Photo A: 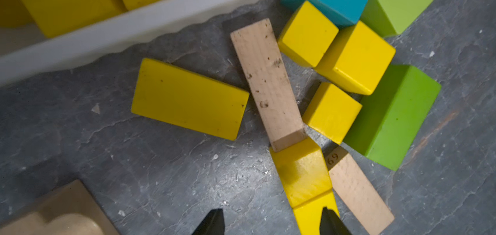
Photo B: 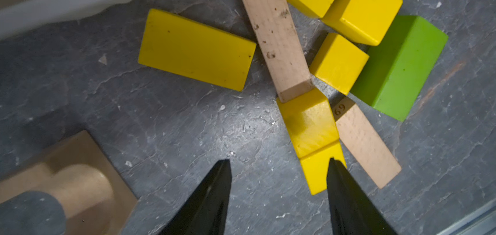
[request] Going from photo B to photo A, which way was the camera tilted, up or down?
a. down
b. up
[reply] b. up
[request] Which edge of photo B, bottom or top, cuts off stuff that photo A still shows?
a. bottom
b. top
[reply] b. top
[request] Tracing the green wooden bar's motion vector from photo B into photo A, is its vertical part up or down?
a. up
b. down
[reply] b. down
